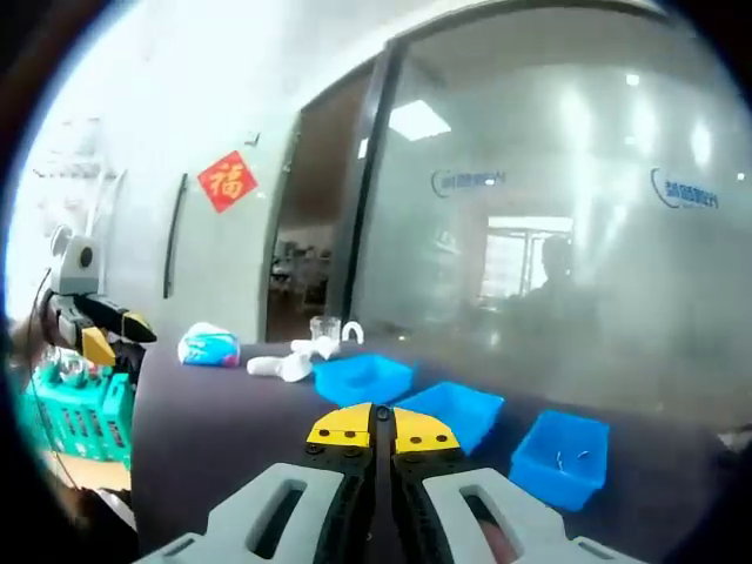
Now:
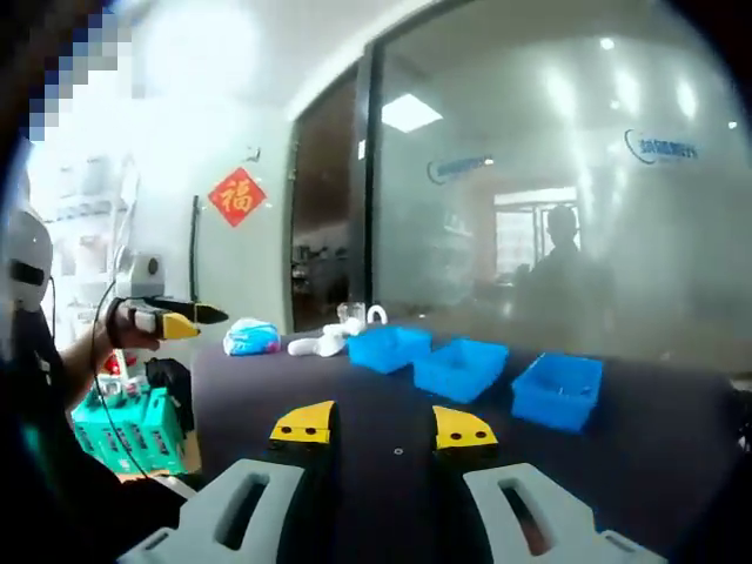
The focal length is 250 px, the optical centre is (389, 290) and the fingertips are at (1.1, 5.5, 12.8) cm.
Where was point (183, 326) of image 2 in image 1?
[98, 347]
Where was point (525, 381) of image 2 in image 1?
[525, 450]
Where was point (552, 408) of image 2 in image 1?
[555, 485]
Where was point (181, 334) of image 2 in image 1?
[98, 356]
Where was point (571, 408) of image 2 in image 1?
[575, 485]
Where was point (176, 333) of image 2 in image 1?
[94, 353]
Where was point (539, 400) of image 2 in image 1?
[541, 475]
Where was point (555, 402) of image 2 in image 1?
[558, 477]
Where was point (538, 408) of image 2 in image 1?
[538, 481]
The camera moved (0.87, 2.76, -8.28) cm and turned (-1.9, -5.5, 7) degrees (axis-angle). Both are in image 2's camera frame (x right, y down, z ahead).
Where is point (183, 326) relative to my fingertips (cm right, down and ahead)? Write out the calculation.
Same point in image 1: (98, 347)
Lens distortion: too large to triangulate
Estimated depth ≈ 19.4 cm
Right of the camera ≈ -21.6 cm
Down from the camera ≈ 3.8 cm
From the fingertips = (right, down, depth) − fingertips = (-21.6, 3.8, 19.4) − (1.1, 5.5, 12.8) = (-22.7, -1.7, 6.6) cm
If I closed now, would that point be between the fingertips? no
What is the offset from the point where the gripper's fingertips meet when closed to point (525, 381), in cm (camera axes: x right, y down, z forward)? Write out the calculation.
Same point in image 1: (525, 450)
Lens distortion: too large to triangulate
Estimated depth ≈ 29.9 cm
Right of the camera ≈ 19.4 cm
Down from the camera ≈ 13.0 cm
From the fingertips = (right, down, depth) − fingertips = (19.4, 13.0, 29.9) − (1.1, 5.5, 12.8) = (18.3, 7.5, 17.1) cm
If I closed now, would that point be between the fingertips? no
